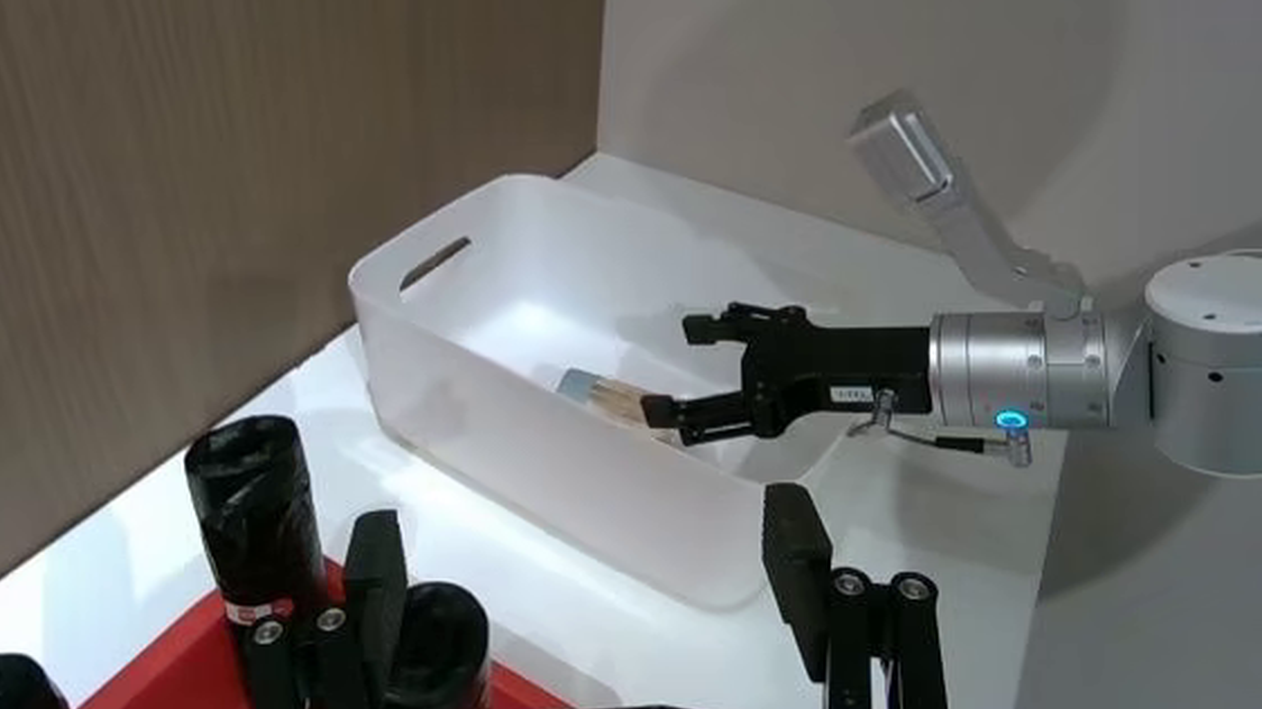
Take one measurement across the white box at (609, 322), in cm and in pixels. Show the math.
Physical size ~ 22.3 cm
Edges: (517, 509), (664, 214)
Size in pixels = sqrt((664 - 517)**2 + (509 - 214)**2) = 330 px
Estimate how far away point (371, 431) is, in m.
0.602
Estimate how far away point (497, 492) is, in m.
0.551
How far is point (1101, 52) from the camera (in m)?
0.662
